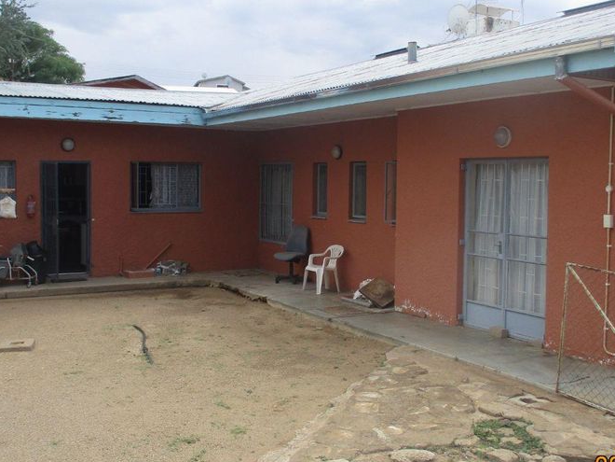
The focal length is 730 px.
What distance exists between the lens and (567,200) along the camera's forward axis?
23.4ft

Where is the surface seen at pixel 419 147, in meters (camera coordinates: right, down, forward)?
(1.42, -1.06, 9.13)

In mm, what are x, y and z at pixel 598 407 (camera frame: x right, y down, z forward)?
(2299, 1390, 5700)

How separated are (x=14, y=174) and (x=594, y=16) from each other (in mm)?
9447

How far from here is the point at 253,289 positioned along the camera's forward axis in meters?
11.9

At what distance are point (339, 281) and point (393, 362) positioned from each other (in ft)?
14.2

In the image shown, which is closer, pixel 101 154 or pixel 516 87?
pixel 516 87

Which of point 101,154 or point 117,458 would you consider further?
point 101,154

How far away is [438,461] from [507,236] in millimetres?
3801

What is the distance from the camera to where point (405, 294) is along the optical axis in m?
9.58

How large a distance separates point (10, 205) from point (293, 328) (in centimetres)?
445

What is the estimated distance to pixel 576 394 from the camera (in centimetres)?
601

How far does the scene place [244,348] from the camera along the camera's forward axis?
840cm

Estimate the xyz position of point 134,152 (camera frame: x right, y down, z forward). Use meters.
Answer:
(-3.15, -1.43, 13.32)

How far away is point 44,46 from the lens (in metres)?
33.5

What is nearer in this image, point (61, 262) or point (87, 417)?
point (87, 417)

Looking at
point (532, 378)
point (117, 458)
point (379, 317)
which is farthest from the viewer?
point (379, 317)

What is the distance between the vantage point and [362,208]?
1129 centimetres

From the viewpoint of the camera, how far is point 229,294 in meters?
12.3

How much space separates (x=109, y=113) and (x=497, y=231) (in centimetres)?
706

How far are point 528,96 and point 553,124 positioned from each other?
0.44 metres

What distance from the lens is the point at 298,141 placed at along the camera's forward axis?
12808 mm

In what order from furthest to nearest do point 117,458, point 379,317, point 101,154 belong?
1. point 101,154
2. point 379,317
3. point 117,458
